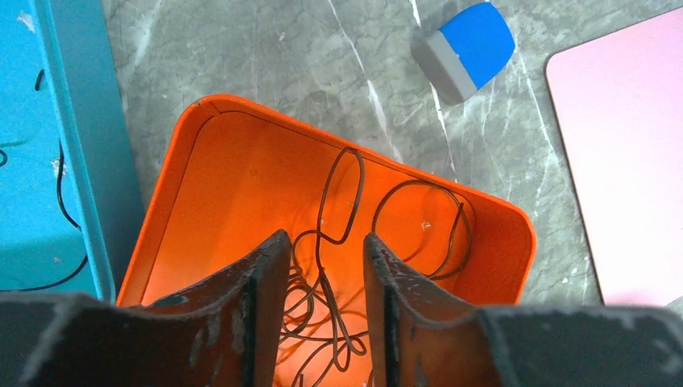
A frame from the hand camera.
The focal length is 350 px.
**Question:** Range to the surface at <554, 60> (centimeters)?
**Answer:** 23.6 cm

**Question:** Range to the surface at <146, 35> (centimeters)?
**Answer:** 18.3 cm

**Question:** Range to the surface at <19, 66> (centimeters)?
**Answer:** 17.0 cm

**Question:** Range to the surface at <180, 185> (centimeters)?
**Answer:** 19.1 cm

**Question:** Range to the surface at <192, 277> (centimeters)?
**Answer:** 19.8 cm

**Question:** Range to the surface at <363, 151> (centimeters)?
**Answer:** 15.9 cm

